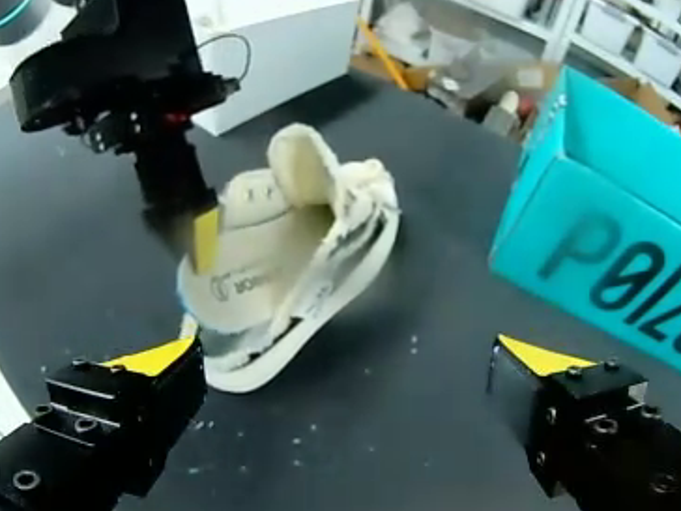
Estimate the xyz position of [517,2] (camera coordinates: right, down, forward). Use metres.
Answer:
(0.940, -1.307, 1.621)

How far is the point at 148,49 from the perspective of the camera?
0.559ft

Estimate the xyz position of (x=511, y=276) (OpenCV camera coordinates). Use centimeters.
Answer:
(17.9, 2.5, 38.9)

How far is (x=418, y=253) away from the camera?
1.320 ft

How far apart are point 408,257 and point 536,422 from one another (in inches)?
12.52

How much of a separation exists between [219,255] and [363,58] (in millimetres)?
2274

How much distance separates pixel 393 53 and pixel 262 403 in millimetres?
2520

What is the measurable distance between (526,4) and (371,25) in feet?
3.61

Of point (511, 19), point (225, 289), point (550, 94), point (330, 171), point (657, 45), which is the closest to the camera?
point (225, 289)

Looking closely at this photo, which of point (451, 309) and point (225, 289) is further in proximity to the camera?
point (451, 309)

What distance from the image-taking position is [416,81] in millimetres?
2074

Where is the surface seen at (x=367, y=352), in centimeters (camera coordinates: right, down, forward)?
(2.2, 8.2, 32.5)

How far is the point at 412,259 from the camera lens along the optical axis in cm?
39.7

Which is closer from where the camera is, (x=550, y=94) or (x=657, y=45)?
(x=550, y=94)

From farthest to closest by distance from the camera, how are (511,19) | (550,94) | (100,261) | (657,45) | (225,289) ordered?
(511,19) > (657,45) > (550,94) > (100,261) > (225,289)

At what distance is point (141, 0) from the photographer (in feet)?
0.53

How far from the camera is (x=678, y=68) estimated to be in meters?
1.30

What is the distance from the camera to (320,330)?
0.33 m

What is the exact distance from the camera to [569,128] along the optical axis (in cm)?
49.8

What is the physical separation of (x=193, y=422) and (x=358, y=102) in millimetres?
500

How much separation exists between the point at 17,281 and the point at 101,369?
351 millimetres

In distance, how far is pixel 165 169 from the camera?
0.710 ft

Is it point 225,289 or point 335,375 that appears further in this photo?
point 335,375
